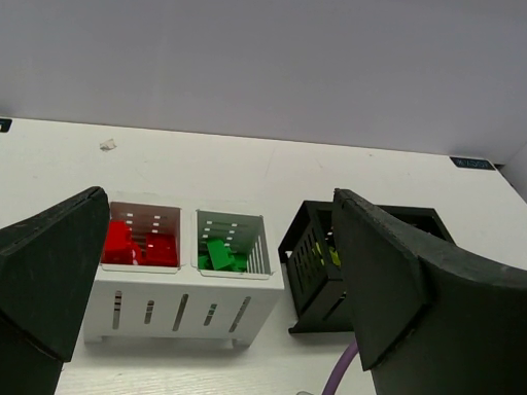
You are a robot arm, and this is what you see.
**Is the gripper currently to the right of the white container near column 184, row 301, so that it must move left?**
Yep

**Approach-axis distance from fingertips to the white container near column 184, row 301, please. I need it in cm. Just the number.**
5.4

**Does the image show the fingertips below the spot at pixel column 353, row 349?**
Nope

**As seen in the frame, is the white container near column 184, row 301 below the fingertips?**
Yep

